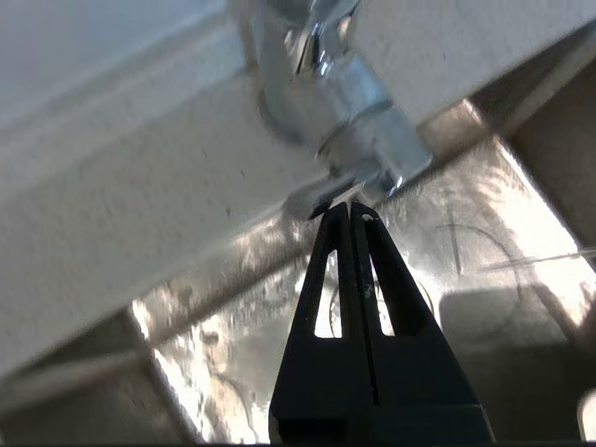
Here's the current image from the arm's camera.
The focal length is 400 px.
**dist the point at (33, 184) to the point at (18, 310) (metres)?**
0.076

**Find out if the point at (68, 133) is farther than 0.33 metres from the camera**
No.

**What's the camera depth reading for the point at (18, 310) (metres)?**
0.237

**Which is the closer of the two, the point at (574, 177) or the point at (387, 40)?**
point at (387, 40)

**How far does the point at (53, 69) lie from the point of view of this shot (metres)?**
0.235

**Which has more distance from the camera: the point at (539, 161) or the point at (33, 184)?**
point at (539, 161)

